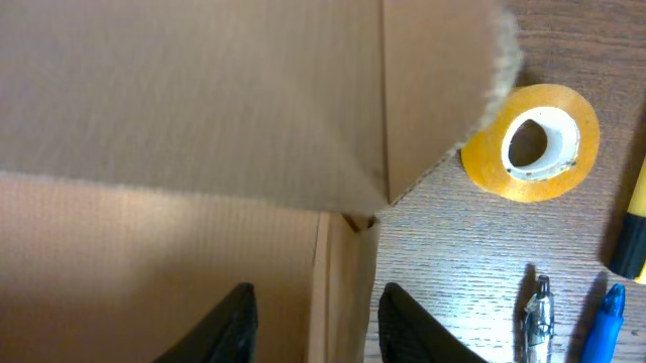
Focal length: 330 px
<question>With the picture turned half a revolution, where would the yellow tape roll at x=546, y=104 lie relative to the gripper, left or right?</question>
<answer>left</answer>
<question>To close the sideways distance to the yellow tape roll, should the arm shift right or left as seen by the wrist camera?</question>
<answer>right</answer>
